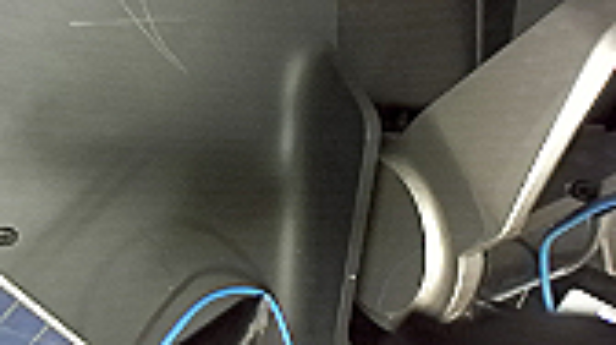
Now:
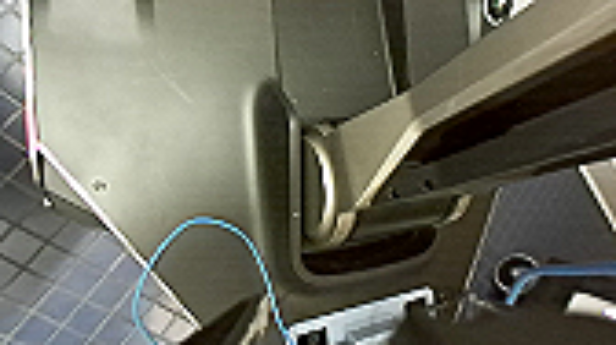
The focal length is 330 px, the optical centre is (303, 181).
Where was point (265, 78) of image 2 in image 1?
[319, 42]
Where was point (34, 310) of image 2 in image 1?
out of view
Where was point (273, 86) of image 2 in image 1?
[330, 54]
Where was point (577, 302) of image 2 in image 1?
[571, 299]
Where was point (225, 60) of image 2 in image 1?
out of view
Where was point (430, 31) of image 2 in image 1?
out of view
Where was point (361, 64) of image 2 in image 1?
[444, 23]
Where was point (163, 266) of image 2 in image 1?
out of view
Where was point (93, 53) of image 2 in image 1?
out of view
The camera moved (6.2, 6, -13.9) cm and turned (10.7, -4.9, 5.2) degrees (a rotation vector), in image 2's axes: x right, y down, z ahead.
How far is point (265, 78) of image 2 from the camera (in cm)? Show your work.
Same point in image 1: (319, 42)
Lens distortion: small
With the camera's turn undone = (319, 42) rotated by (-10.7, 4.9, -5.2) degrees = (336, 107)
Disparity in x = 336 − 265 = 71 px
Pixels from centre = 336 − 303 = 33 px
Depth = (focal length × move right − pixels from centre × move ahead) ÷ disparity = (330 × 6.2 − 33 × (-13.9)) ÷ 71 = (2046 − (-458.7)) ÷ 71 = 2504.7 ÷ 71 = 35.3 cm
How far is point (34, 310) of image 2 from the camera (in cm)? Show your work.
Same point in image 1: out of view, so can't triangulate
Estimated depth ≈ 53.7 cm
